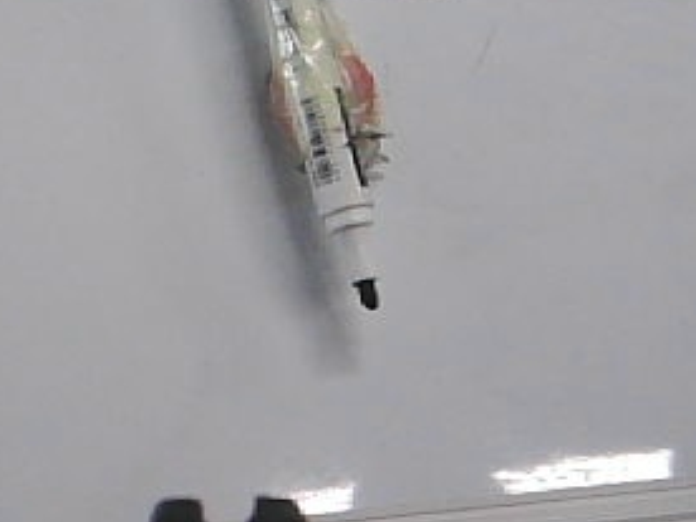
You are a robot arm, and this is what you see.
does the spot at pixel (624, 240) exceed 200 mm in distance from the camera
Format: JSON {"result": true}
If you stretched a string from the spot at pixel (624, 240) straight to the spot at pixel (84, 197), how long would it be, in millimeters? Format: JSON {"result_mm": 148}
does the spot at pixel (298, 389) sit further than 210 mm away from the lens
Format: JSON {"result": true}
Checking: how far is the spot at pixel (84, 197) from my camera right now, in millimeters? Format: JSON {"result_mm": 331}
